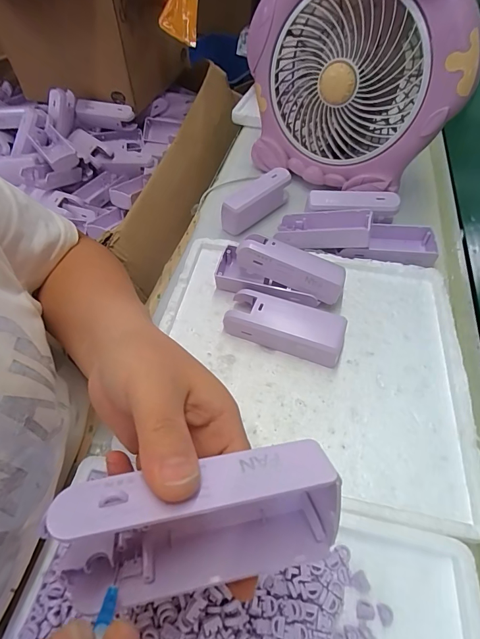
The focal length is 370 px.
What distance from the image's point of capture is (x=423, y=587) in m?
0.24

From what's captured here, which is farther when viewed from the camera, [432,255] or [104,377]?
[432,255]

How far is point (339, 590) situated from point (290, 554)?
0.12 meters

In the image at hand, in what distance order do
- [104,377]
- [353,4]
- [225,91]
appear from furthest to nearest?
[225,91]
[353,4]
[104,377]

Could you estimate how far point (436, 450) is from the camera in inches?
11.58

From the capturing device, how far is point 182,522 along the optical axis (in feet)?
0.55

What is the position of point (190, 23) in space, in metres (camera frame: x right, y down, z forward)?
(-0.069, -0.417, 0.496)

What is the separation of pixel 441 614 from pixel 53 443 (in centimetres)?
26.1

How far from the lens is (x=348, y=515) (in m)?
0.26

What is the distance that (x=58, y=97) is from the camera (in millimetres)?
617

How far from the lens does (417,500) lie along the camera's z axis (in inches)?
10.76

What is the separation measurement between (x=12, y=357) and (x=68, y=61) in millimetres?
632

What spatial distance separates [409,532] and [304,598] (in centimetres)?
8.2

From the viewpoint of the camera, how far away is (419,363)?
33.8 centimetres

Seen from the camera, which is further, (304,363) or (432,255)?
(432,255)

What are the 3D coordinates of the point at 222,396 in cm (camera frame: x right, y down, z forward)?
(-0.9, 3.9, 18.9)

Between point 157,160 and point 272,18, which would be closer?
point 272,18

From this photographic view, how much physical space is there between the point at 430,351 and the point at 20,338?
334 millimetres

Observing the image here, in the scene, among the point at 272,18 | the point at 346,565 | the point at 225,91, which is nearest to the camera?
the point at 346,565

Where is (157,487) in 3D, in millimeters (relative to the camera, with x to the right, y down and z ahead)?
(-29, 59, 131)

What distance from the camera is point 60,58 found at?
60.0 cm

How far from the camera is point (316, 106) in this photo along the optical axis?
1.484 feet

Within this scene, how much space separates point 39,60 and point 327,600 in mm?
829
